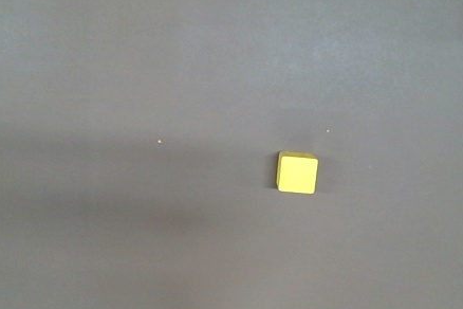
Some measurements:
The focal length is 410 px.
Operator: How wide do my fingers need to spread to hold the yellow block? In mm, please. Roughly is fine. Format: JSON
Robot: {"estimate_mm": 51}
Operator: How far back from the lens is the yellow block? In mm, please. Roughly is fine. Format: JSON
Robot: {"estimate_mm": 556}
